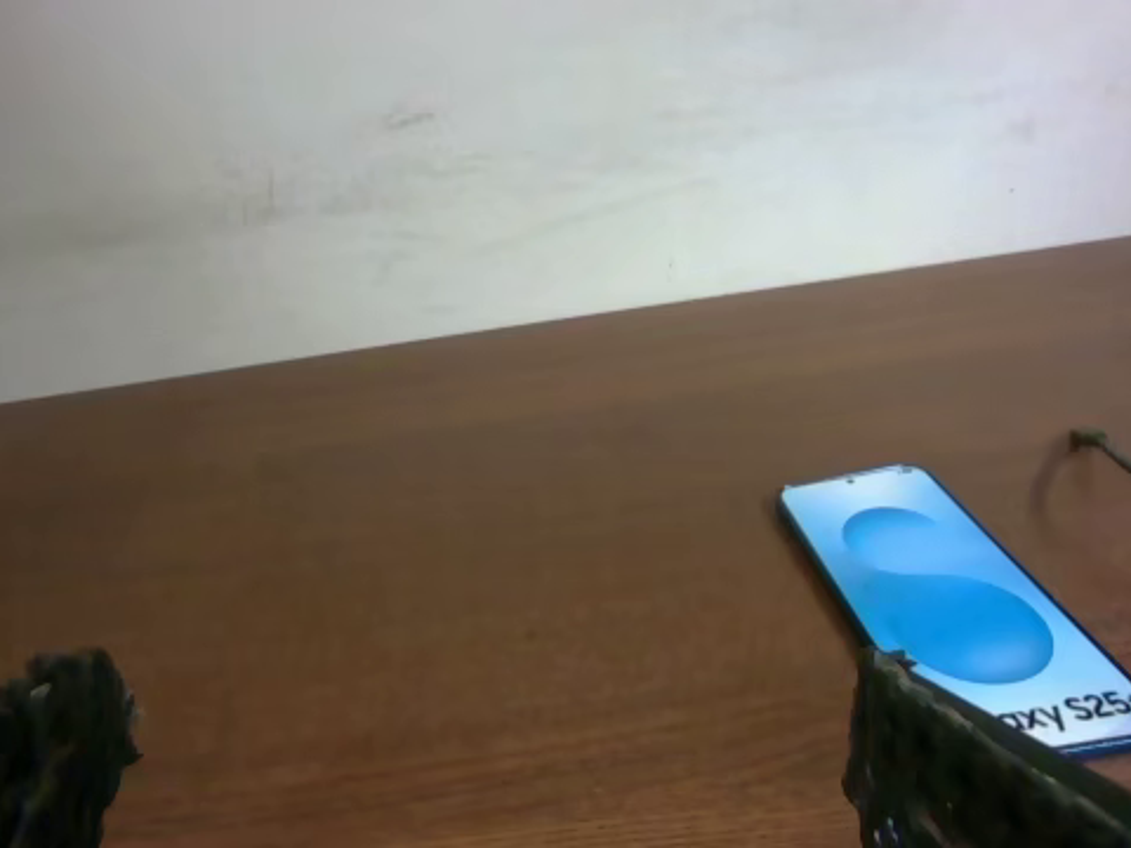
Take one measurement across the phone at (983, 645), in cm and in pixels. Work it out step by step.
Actual size: about 15.6 cm
Endpoints: (822, 482), (1090, 753)
Size in pixels = sqrt((1090 - 822)^2 + (753 - 482)^2) = 381 px
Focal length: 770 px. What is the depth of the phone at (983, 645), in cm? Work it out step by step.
Distance = focal length * actual size / size in pixels = 770 * 15.6 / 381 = 31.5 cm
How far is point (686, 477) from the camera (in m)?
0.42
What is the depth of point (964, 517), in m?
0.34
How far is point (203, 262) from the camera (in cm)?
59.2
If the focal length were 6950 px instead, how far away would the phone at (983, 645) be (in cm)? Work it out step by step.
Distance = focal length * actual size / size in pixels = 6950 * 15.6 / 381 = 284.6 cm
